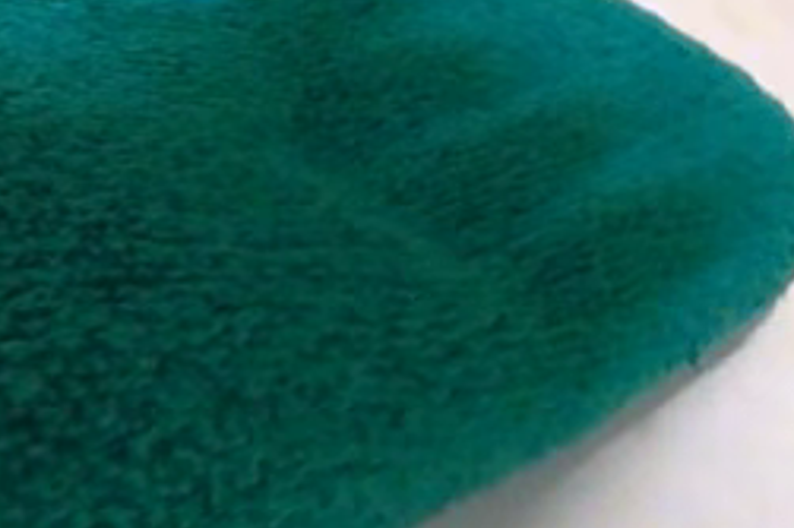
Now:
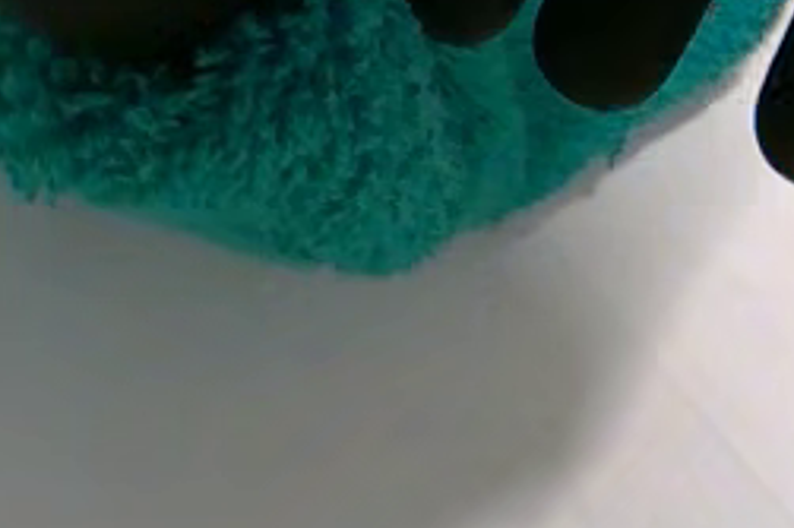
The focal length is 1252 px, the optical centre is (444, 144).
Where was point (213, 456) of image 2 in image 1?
out of view
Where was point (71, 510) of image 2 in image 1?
out of view
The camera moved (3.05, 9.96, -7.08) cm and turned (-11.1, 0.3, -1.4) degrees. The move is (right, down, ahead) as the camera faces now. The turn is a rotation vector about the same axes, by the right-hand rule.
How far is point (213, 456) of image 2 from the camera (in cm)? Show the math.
Same point in image 1: out of view, so can't triangulate
Depth by eye ~ 15.0 cm
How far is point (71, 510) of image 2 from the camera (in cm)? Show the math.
Same point in image 1: out of view, so can't triangulate
Depth by eye ~ 13.8 cm
